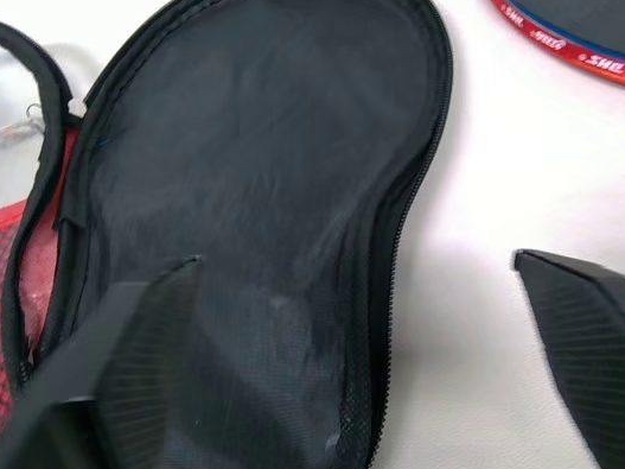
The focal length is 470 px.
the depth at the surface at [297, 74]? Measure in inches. Roughly 8.2 inches.
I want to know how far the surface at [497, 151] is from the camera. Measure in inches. Roughly 6.9 inches.
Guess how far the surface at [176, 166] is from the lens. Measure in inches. Roughly 7.8 inches.
